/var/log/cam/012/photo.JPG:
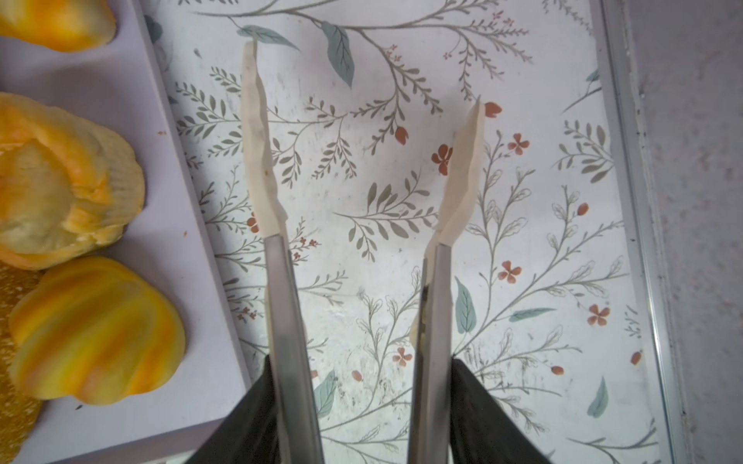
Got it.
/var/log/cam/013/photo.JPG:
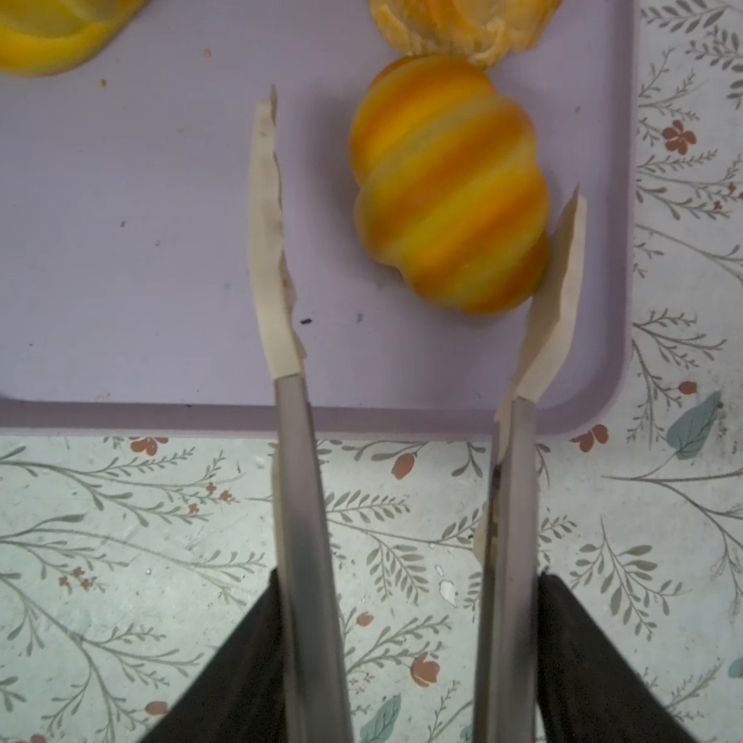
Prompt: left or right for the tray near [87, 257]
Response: Left

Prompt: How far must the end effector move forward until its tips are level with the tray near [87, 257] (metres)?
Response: 0.100 metres

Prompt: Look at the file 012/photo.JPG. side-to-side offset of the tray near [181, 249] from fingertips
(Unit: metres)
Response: 0.123 metres to the left

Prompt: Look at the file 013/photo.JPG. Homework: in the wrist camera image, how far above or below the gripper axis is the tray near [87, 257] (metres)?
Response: 0.049 metres up

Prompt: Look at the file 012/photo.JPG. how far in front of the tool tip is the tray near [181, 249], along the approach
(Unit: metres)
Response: 0.088 metres

